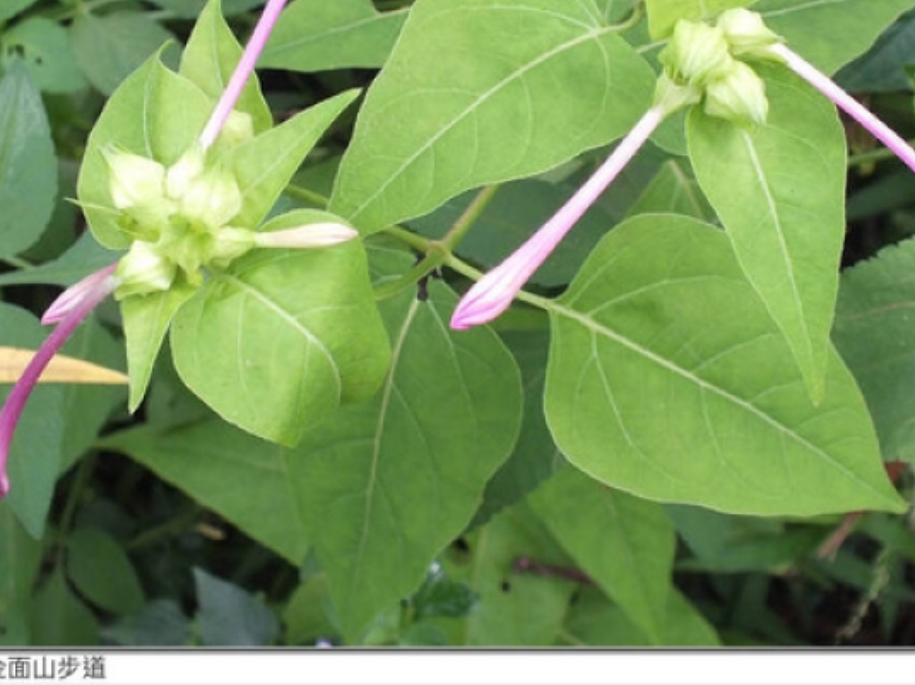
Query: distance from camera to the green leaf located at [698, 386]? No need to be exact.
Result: 24 centimetres
